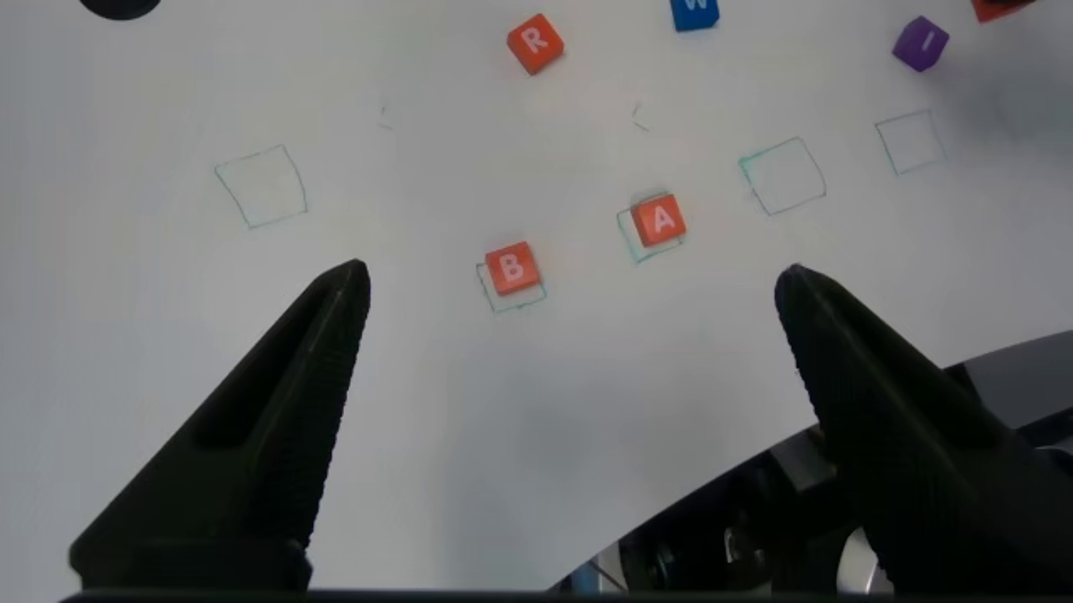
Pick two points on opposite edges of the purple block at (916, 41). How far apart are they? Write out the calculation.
Actual span ≈ 3.4 cm
Edges: (902, 32), (938, 56)
Apparent span = √((938 - 902)² + (56 - 32)²) = 43 px
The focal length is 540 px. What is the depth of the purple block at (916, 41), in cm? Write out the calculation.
Depth = focal length · actual span / apparent span = 540 · 3.4 / 43 = 42.7 cm
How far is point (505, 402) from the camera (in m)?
0.380
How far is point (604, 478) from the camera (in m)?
0.385
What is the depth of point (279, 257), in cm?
36.8
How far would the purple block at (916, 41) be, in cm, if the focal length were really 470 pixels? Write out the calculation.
Depth = focal length · actual span / apparent span = 470 · 3.4 / 43 = 37.2 cm
